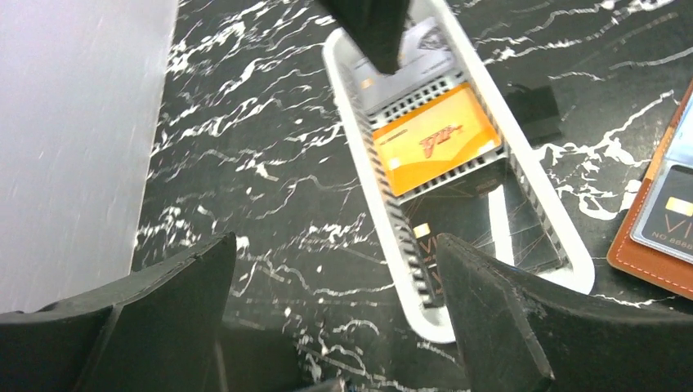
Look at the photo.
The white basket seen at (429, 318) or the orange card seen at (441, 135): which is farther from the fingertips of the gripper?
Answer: The orange card.
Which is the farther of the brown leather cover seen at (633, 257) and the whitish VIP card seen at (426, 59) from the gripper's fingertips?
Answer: The whitish VIP card.
